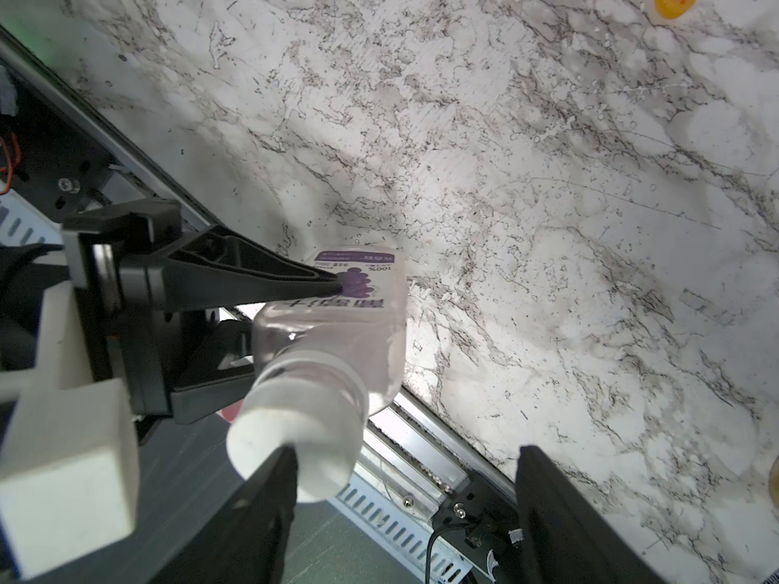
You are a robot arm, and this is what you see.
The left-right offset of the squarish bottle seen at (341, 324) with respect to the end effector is 3 cm to the left.
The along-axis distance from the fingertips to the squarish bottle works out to 7 cm.
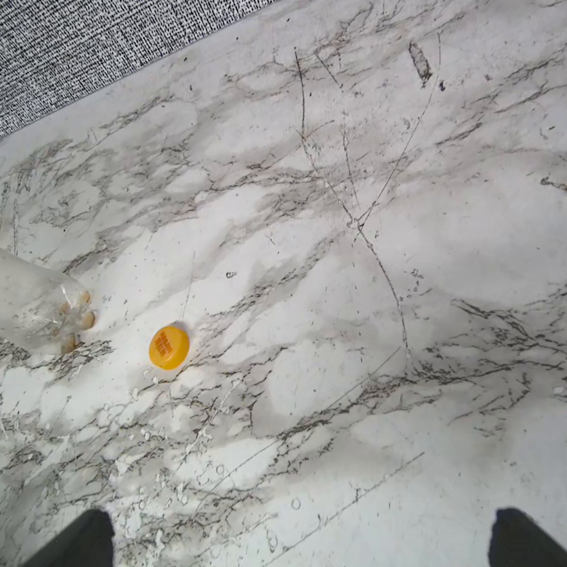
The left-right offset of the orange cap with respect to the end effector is 10 cm to the left.
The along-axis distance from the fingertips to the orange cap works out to 18 cm.
